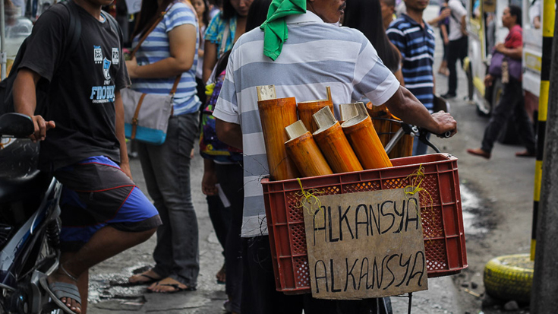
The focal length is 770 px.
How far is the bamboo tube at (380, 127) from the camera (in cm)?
332.6
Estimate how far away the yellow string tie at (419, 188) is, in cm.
241.6
